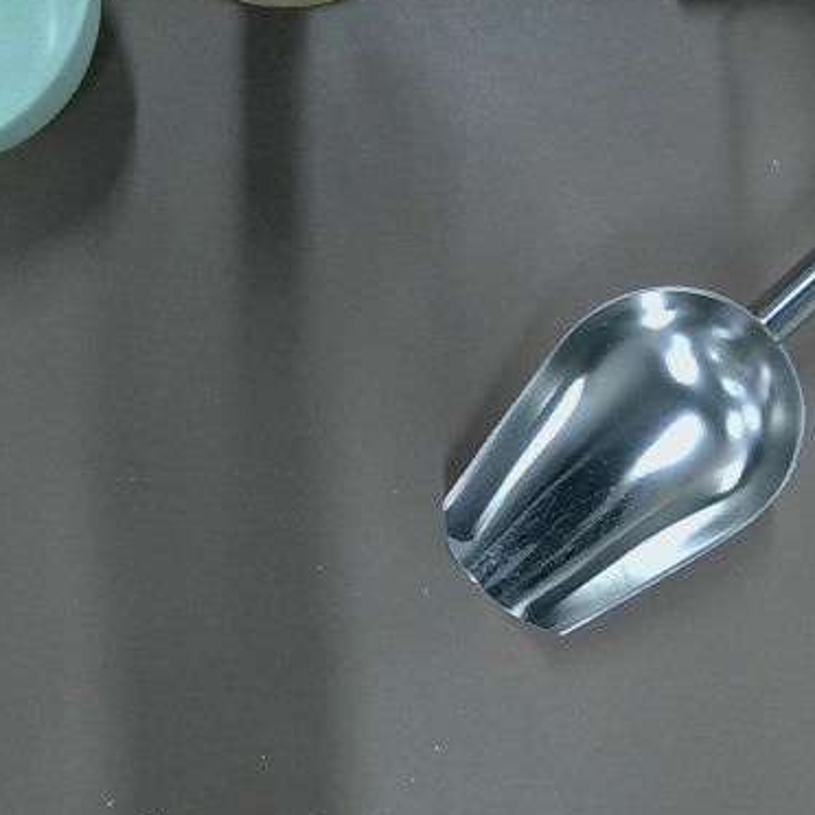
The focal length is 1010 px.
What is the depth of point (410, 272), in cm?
40.9
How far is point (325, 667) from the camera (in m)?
0.41
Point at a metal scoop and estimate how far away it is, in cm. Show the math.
Pixel: (647, 443)
Edges: (650, 289), (800, 439)
Span in pixels = sqrt((800 - 650)**2 + (439 - 289)**2) = 212 px
Real span ~ 7.7 cm
Depth = focal length * real span / span in pixels = 1010 * 7.7 / 212 = 36.7 cm
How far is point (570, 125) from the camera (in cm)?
41.0
